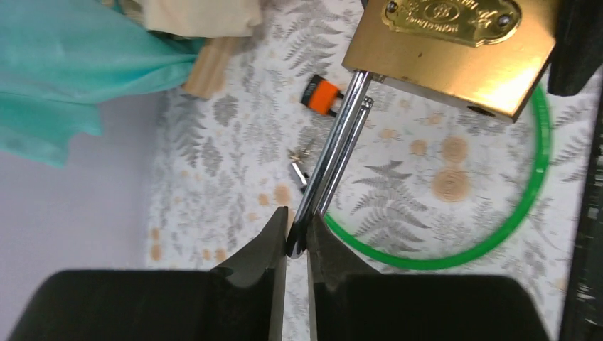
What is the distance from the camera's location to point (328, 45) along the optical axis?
1.430ft

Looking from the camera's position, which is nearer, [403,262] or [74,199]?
[403,262]

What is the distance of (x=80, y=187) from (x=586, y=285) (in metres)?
0.753

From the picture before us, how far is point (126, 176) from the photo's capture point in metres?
0.645

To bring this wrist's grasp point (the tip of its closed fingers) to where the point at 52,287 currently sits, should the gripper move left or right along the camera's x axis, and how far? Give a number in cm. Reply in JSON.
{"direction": "left", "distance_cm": 2.4}

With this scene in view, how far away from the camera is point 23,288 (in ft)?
1.718

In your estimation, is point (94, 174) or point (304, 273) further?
point (94, 174)

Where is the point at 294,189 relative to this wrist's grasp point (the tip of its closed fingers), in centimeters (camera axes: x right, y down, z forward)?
(-1.1, 0.5, 31.5)

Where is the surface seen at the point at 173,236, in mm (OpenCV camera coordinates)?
(-265, 129, 621)

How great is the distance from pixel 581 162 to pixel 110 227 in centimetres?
75.8

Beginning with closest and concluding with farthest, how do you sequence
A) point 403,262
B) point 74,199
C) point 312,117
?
point 403,262, point 312,117, point 74,199

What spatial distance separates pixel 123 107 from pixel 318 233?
656 millimetres

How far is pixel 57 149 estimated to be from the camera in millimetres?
368

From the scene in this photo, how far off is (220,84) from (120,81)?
0.543 ft

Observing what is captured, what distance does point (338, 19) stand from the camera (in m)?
0.427

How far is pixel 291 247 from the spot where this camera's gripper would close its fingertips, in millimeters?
29

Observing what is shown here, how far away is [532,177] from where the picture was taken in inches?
11.98

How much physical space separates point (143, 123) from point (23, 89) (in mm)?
311

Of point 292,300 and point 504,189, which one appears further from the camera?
point 292,300

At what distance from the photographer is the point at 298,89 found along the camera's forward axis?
46.3cm

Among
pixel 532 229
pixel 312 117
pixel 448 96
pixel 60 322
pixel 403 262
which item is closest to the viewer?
pixel 60 322

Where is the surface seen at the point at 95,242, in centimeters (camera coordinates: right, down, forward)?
(-41.8, 13.9, 61.0)

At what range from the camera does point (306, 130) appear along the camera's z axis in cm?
45.3

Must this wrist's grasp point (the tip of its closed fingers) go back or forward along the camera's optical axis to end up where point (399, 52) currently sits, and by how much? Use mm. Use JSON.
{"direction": "back", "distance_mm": 60}

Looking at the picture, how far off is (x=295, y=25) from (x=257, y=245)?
0.448 meters

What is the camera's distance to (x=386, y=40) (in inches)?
3.64

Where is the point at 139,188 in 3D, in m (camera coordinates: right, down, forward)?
(-0.361, 0.033, 0.670)
